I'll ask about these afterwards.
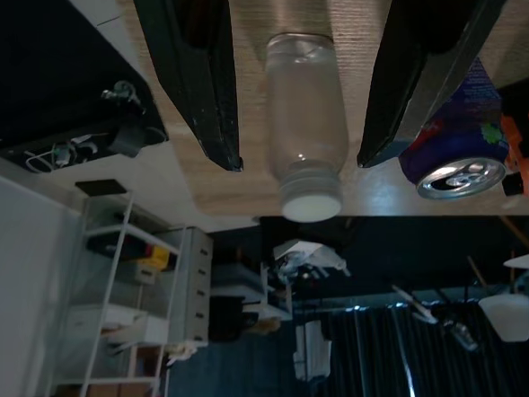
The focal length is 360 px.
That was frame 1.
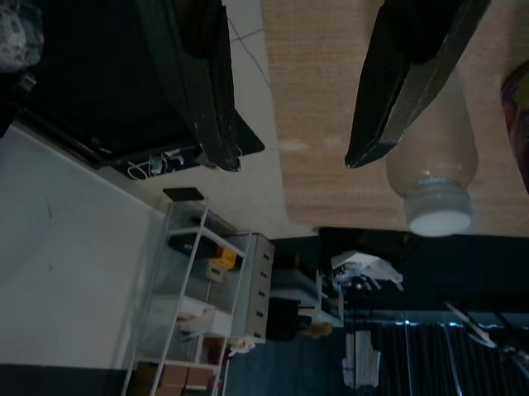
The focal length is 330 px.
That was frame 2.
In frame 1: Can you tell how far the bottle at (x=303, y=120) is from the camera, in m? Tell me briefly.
Somewhere near 0.169 meters.

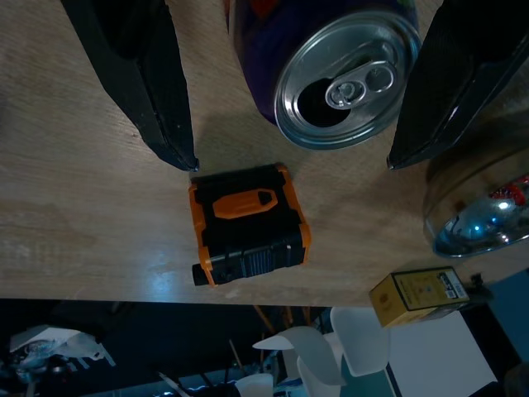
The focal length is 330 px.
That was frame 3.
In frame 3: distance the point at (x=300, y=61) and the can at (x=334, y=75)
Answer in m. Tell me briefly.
0.015 meters

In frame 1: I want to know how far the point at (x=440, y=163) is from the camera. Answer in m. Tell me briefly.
0.182 meters from the camera.

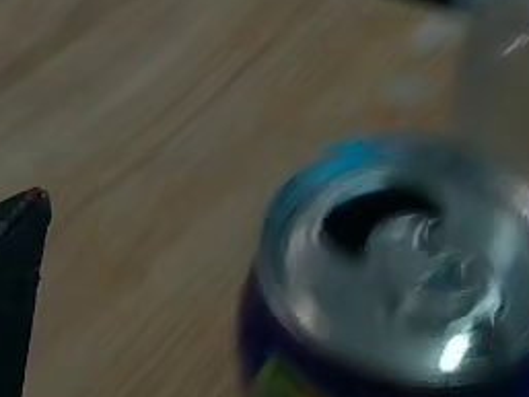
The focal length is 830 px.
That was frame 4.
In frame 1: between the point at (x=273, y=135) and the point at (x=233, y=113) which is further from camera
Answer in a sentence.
The point at (x=273, y=135) is farther.

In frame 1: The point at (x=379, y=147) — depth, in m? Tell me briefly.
Somewhere near 0.093 meters.

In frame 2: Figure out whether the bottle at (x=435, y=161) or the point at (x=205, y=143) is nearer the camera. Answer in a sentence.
The closer one is the point at (x=205, y=143).

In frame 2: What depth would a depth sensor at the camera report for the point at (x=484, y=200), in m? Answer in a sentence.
The camera is 0.367 meters from the point at (x=484, y=200).

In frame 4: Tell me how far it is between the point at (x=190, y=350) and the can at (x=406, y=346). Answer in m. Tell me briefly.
approx 0.124 meters

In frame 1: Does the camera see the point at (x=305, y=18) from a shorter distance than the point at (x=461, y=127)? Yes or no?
No.

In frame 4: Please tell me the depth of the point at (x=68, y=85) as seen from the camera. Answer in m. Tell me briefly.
Looks like 0.337 meters.

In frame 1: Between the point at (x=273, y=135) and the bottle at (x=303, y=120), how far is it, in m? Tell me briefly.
Just about 0.016 meters.

